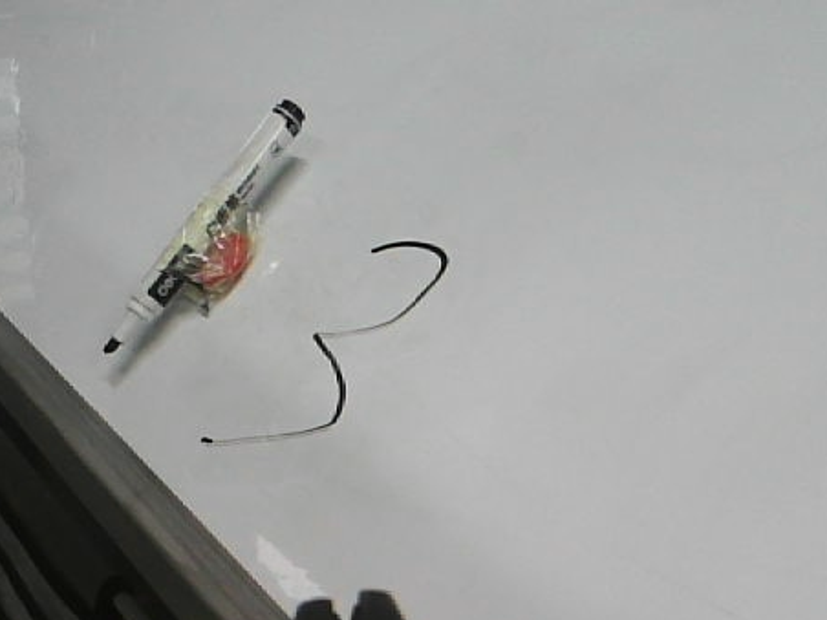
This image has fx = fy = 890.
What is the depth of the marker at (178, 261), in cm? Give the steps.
Physical size ~ 13.7 cm
Edge pixels: (112, 352), (294, 105)
Size in the image = sqrt((294 - 112)**2 + (352 - 105)**2) = 307 px
Depth = focal length * physical size / size in the image = 890 * 13.7 / 307 = 39.7 cm
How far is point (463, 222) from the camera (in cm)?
36.1
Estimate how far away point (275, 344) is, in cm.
37.3
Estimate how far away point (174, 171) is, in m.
0.469
